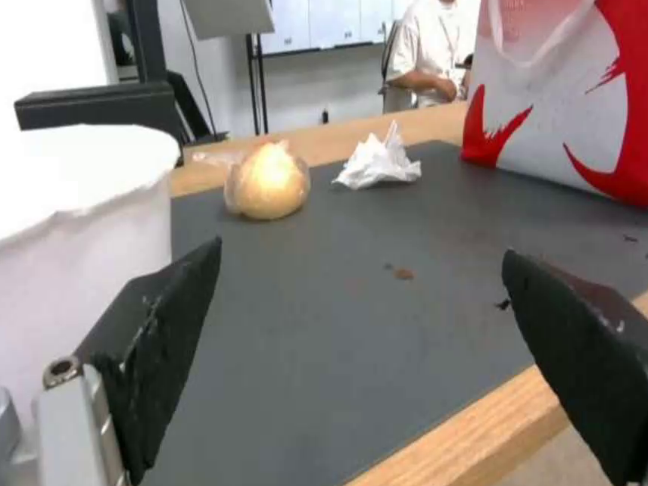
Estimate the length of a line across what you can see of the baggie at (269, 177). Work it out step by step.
Actual span ≈ 9.6 cm
Edge pixels: (223, 189), (308, 168)
Span in pixels = sqrt((308 - 223)^2 + (189 - 168)^2) = 88 px
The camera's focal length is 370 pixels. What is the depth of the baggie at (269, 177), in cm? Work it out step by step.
Depth = focal length * actual span / span in pixels = 370 * 9.6 / 88 = 40.4 cm
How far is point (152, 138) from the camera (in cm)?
28.1
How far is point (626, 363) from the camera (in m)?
0.076
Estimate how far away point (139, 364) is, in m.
0.080
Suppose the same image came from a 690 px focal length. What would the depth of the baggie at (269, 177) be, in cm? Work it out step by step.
Depth = focal length * actual span / span in pixels = 690 * 9.6 / 88 = 75.3 cm
